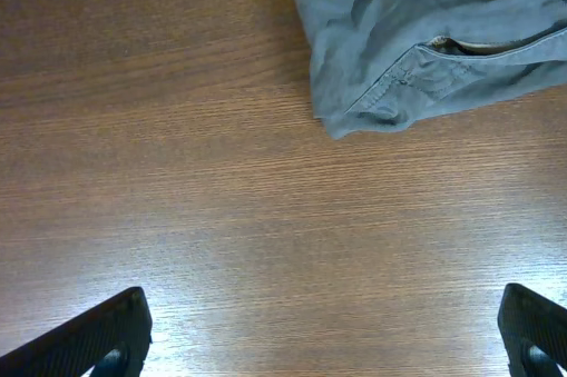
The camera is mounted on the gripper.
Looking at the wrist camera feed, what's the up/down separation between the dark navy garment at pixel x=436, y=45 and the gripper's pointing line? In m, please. 0.051 up
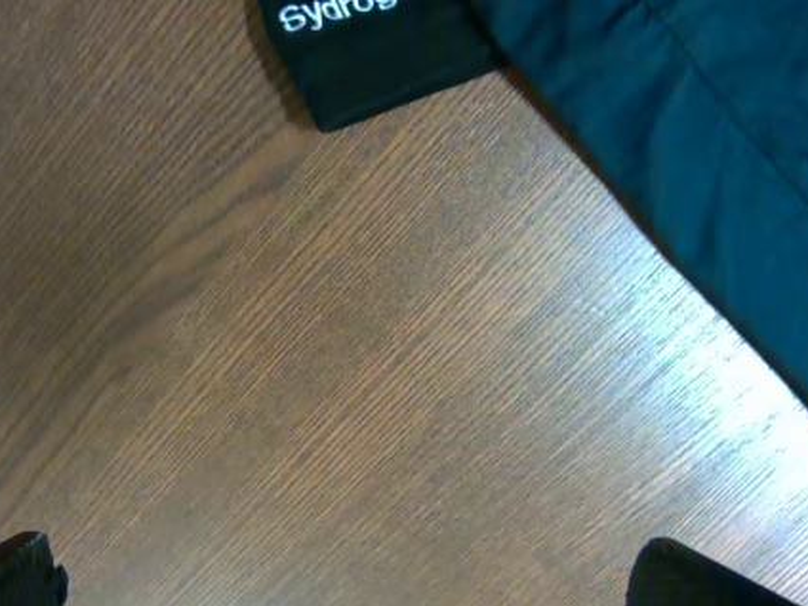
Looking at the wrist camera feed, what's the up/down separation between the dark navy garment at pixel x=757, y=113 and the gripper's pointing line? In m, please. 0.055 up
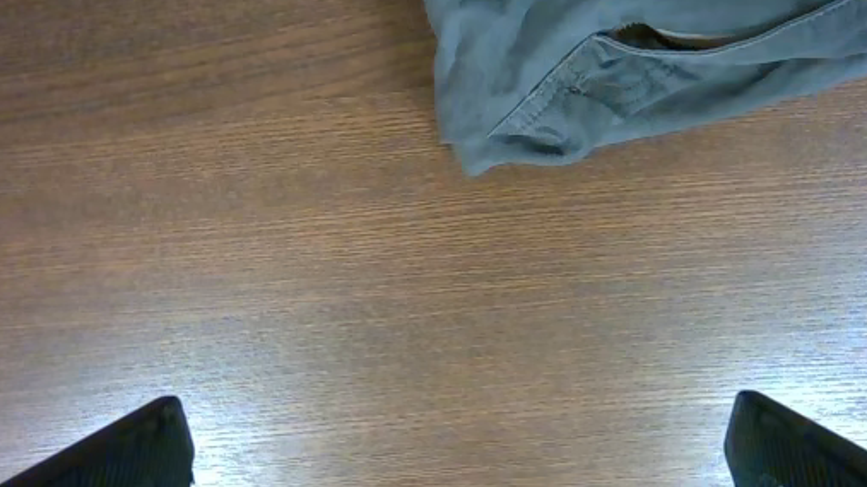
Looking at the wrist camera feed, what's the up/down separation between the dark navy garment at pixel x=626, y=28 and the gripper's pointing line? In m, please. 0.049 up
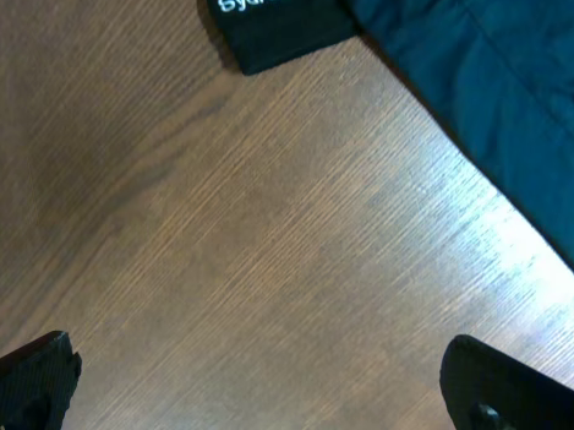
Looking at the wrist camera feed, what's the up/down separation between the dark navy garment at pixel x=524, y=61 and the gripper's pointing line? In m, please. 0.055 up
